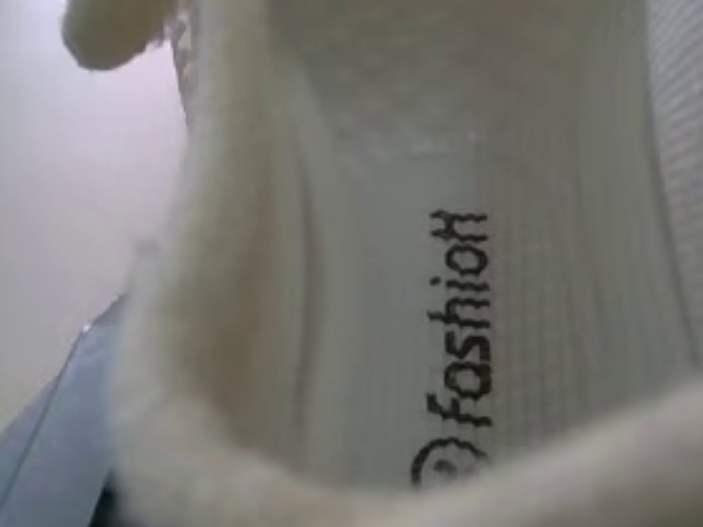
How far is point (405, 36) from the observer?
11.6 centimetres

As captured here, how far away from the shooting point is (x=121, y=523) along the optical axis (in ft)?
0.233

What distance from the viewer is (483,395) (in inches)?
3.73

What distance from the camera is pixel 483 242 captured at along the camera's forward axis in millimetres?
105

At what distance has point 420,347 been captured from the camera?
0.320 ft

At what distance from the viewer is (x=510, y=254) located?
103mm

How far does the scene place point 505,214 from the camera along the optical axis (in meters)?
0.106

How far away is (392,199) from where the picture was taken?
108mm
